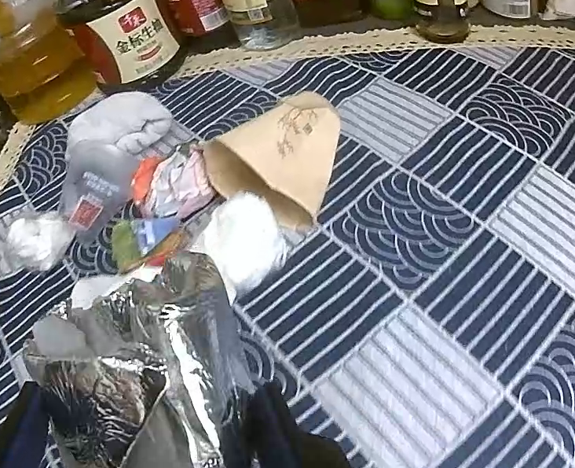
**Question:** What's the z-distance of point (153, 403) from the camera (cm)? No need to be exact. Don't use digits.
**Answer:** Nine centimetres

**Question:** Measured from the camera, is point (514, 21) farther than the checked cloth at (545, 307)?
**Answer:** Yes

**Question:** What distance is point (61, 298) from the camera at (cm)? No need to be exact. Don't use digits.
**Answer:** Thirty-two centimetres

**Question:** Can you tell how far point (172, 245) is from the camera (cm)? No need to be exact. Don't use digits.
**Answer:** Thirty-one centimetres

